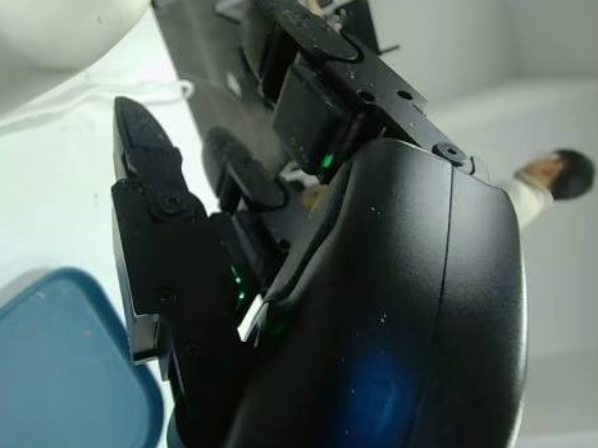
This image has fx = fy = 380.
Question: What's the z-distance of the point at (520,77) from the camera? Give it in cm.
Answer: ~325.5 cm

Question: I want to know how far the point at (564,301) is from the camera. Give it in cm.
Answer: ~327.7 cm

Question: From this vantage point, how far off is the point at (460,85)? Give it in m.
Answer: ~3.337 m

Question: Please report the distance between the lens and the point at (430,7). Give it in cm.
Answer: ~312.5 cm

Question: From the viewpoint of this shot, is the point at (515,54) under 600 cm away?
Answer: yes

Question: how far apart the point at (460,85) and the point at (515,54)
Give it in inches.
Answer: ~16.9 in

